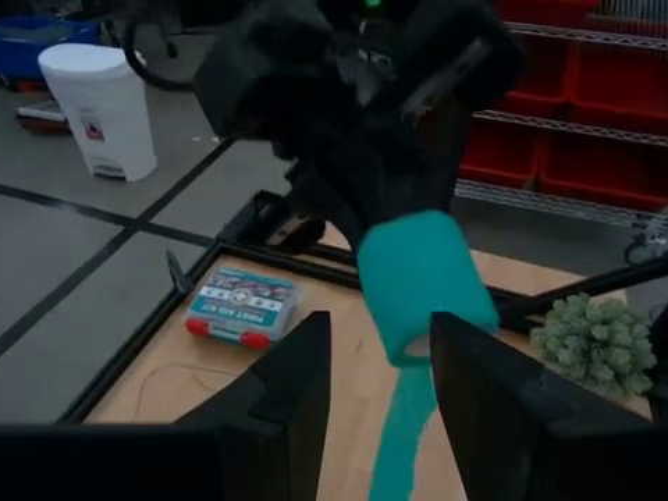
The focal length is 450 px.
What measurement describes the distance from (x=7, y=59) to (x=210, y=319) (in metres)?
2.783

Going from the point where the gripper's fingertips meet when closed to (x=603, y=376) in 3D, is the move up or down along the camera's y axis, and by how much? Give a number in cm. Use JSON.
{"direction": "down", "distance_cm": 13.4}

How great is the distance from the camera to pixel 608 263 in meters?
2.057

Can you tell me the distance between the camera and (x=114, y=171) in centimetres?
237.9

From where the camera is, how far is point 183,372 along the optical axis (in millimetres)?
637

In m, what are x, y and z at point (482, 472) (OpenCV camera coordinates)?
(0.026, 0.038, 0.077)

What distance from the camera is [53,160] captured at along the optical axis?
2539mm

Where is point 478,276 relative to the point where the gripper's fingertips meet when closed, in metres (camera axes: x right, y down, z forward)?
(0.046, -0.010, 0.069)

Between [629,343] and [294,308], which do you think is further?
[294,308]

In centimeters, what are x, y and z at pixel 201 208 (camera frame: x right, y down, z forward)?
(-66.0, -21.1, 224.8)

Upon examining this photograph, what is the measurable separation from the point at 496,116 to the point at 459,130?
6.017ft

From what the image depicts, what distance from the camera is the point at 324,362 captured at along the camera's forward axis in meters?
0.084

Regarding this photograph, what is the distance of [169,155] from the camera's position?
263.5 centimetres

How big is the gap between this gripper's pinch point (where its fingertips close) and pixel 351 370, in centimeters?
56.3

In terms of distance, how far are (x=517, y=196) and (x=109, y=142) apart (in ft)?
6.531

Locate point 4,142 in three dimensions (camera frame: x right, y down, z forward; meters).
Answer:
(-1.948, -0.638, 2.668)

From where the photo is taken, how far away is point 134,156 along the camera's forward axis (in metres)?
2.353

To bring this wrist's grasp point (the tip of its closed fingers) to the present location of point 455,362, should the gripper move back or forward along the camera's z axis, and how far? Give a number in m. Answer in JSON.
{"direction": "back", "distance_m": 0.023}

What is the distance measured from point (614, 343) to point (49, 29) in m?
3.192

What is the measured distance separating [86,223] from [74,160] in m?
0.646

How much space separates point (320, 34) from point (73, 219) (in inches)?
90.47

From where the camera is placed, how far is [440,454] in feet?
1.854

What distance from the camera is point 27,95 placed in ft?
10.093

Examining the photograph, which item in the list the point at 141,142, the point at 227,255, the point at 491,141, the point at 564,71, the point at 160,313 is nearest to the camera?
the point at 160,313

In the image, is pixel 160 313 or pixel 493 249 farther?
pixel 493 249

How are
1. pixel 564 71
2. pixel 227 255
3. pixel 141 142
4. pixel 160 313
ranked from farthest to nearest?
pixel 141 142 > pixel 564 71 > pixel 227 255 > pixel 160 313
